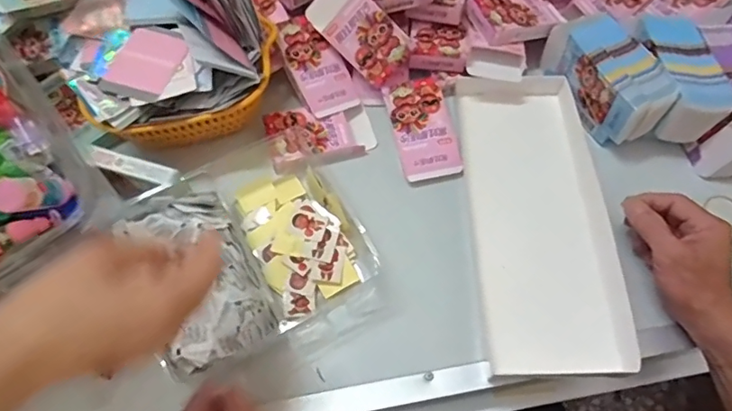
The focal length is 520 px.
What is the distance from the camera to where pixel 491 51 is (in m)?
0.604

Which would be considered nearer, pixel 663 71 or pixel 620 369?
pixel 620 369

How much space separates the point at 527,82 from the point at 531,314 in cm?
27.3

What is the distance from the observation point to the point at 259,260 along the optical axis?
51.5cm

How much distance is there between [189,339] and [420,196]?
27.0 centimetres

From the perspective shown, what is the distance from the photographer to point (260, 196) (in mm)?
551

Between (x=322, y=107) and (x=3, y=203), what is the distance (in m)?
0.318

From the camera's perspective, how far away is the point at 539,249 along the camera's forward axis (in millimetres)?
535

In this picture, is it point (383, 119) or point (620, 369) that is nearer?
point (620, 369)

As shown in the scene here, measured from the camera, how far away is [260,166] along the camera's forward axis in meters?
0.571

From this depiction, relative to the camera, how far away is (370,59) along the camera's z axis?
587 mm

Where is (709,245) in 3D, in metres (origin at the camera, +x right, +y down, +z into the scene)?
(0.304, 0.035, 0.459)

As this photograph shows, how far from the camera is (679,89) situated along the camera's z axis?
525mm

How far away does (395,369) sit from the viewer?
489mm

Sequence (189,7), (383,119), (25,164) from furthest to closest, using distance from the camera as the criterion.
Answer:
1. (383,119)
2. (189,7)
3. (25,164)

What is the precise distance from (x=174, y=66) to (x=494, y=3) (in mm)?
372

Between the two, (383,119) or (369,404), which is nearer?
(369,404)

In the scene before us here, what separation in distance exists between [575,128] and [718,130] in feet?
0.468

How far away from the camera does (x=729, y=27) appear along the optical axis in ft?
1.892

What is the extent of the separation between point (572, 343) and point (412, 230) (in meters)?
0.189

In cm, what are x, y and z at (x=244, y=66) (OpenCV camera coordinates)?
(-12.1, -13.9, 51.6)

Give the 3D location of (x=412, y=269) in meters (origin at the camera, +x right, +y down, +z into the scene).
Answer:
(0.048, 0.065, 0.533)

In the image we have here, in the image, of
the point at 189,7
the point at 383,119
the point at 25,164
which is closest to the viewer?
the point at 25,164
